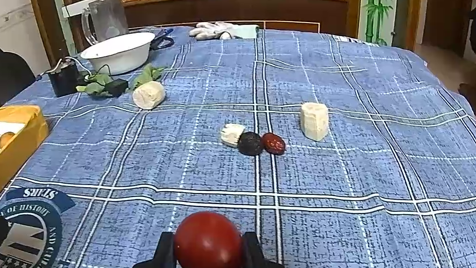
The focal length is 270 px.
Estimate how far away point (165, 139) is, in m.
0.278
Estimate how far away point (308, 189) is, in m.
0.211
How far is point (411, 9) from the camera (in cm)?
58.9
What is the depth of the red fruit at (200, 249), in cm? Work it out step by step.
Physical size ≈ 2.5 cm
Edge pixels: (174, 249), (242, 249)
Size in pixels = 242 − 174 = 68 px
Distance = focal length × physical size ÷ size in pixels = 270 × 2.5 ÷ 68 = 9.9 cm
